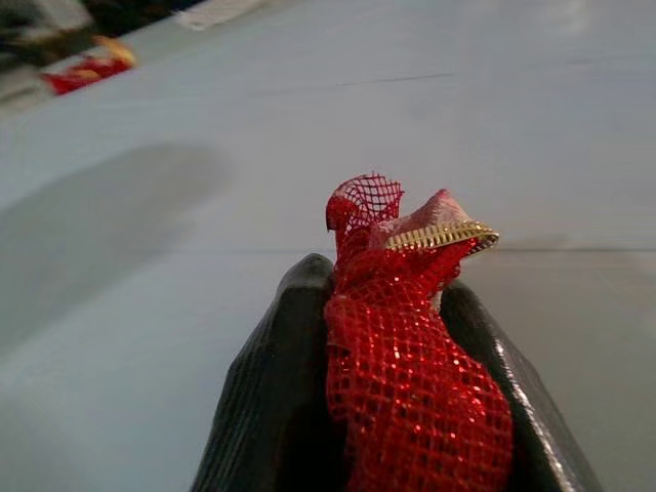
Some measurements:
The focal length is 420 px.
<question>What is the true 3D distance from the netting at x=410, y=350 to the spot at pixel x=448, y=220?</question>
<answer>approx. 0.03 metres</answer>
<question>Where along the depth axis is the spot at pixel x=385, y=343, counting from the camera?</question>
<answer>approx. 0.06 metres</answer>
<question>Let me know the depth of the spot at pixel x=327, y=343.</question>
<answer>approx. 0.06 metres</answer>
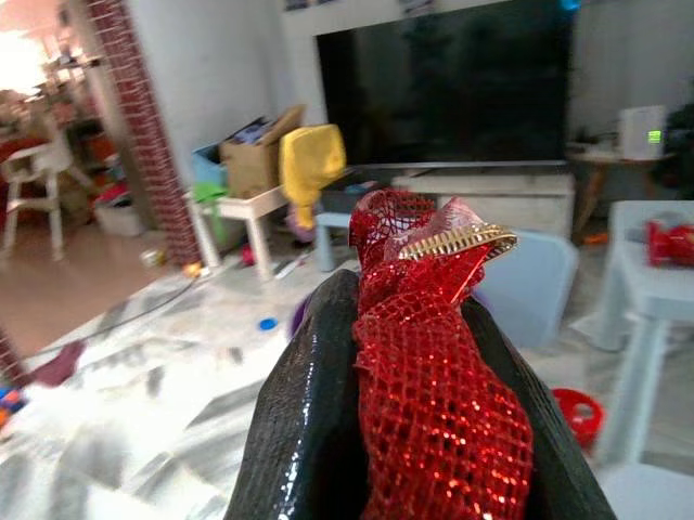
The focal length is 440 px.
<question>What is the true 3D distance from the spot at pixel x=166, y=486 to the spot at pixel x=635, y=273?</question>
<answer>approx. 1.16 metres</answer>
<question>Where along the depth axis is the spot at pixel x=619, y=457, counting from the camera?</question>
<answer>approx. 0.91 metres</answer>
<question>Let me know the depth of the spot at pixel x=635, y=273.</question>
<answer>approx. 0.86 metres</answer>
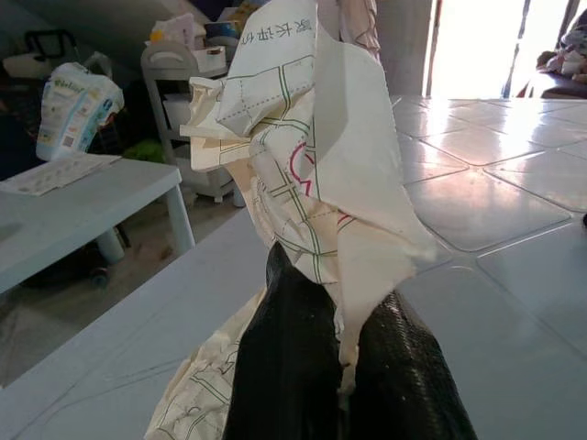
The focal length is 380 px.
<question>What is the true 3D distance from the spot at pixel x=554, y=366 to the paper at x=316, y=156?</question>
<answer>approx. 0.15 metres</answer>
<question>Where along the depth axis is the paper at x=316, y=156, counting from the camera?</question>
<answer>approx. 0.07 metres</answer>
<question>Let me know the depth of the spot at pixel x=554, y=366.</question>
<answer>approx. 0.15 metres</answer>
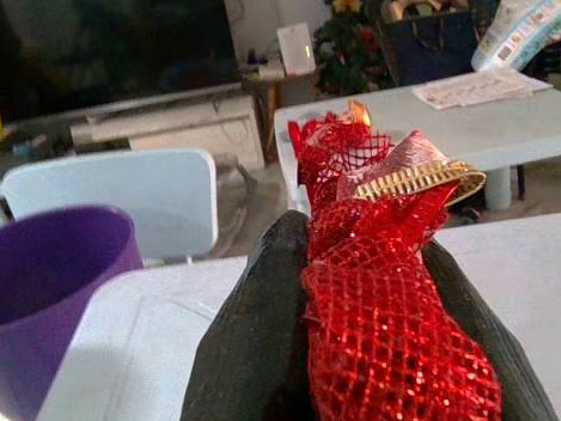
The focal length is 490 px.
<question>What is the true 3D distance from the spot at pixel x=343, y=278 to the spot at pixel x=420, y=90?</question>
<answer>approx. 1.33 metres</answer>
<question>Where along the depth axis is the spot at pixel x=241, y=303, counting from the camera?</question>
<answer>approx. 0.07 metres</answer>
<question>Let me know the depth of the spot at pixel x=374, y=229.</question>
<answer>approx. 0.07 metres</answer>
